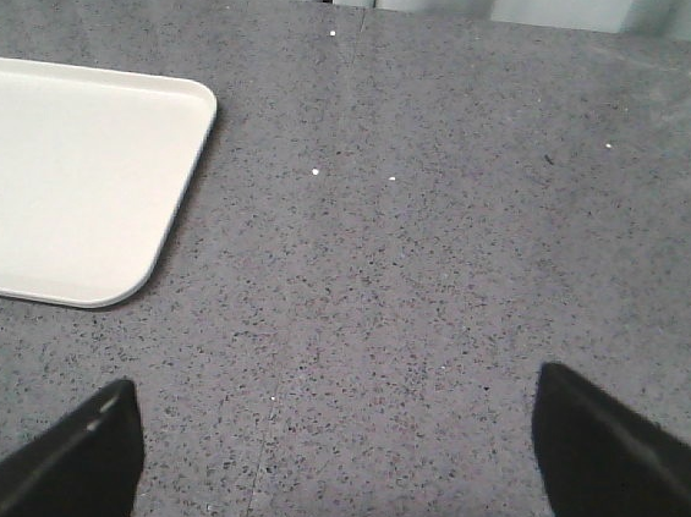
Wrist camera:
### For this image, is the camera closer to point column 390, row 103 or not, when compared with point column 120, row 215? (yes/no)
No.

### From where the camera stands, is point column 76, row 201 or point column 366, row 7 closer?
point column 76, row 201

### Please report the distance between the lens and point column 118, row 106. In m, please. No need to be exact. Number only.
0.48

